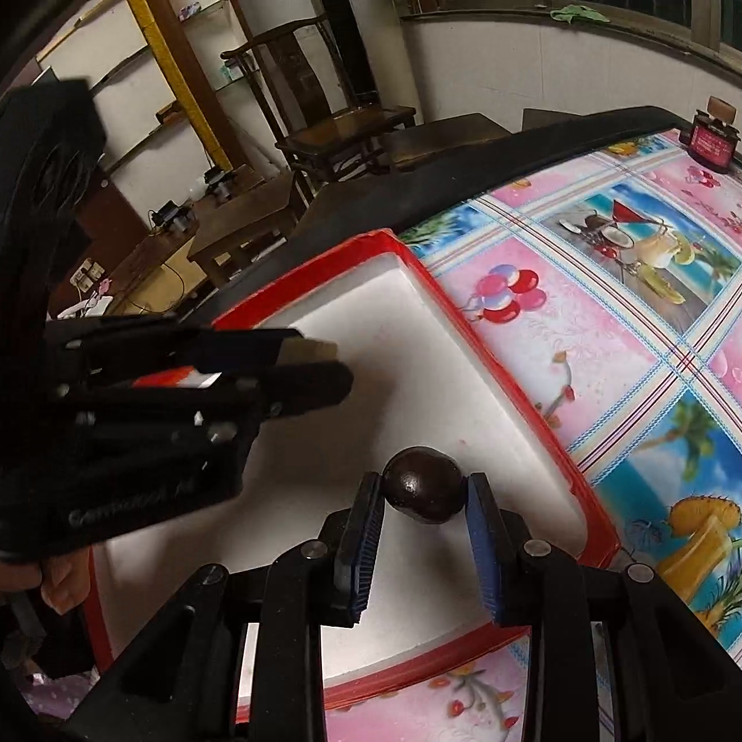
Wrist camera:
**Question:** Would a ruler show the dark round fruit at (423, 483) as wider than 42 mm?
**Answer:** no

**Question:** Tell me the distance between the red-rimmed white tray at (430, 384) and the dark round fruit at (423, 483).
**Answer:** about 69 mm

